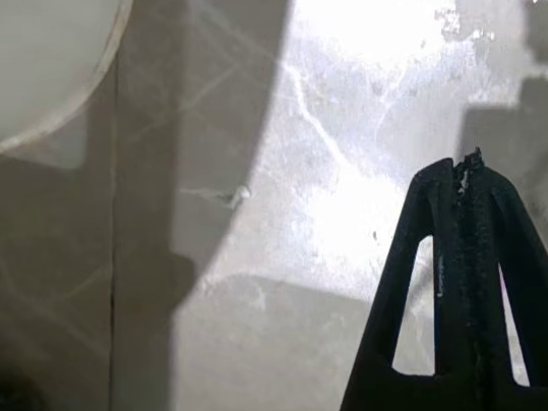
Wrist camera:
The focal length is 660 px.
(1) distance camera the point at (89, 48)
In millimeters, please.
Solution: Somewhere near 374 mm.
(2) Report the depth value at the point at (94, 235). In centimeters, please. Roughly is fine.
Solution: Roughly 44 cm from the viewpoint.
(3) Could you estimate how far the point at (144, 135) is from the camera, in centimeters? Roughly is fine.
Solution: It's about 41 cm away.
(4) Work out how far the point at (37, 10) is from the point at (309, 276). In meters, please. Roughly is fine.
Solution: Just about 0.20 m.
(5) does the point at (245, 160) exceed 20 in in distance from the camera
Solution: nope
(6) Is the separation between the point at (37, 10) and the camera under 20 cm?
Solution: nope
